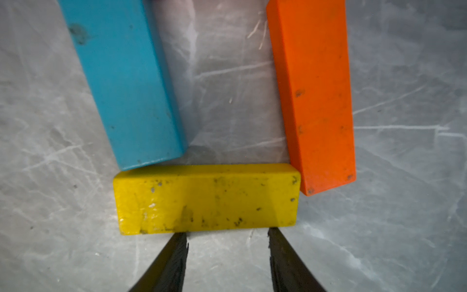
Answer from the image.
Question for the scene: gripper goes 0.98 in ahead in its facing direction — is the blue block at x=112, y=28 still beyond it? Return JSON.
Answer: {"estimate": false}
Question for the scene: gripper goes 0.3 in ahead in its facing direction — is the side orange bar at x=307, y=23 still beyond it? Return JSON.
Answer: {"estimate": true}
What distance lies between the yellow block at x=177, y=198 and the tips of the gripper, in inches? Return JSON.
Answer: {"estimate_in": 1.6}
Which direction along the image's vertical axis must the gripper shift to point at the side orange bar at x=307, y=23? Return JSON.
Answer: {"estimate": "up"}
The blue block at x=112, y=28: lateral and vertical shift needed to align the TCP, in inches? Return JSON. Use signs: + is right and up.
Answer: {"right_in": -1.8, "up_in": 3.8}
